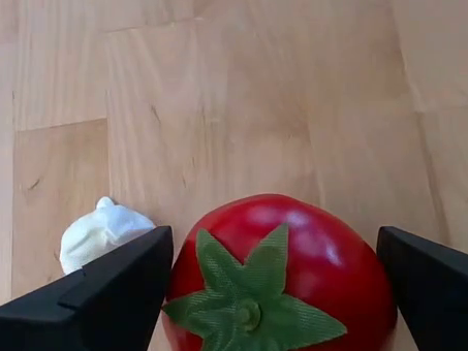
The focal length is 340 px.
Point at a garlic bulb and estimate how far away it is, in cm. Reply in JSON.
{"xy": [101, 233], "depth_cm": 11.5}
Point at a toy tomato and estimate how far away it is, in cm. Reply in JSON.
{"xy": [280, 284], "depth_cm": 8.0}
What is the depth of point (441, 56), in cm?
14.8
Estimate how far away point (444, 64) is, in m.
0.147
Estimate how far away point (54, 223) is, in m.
0.151
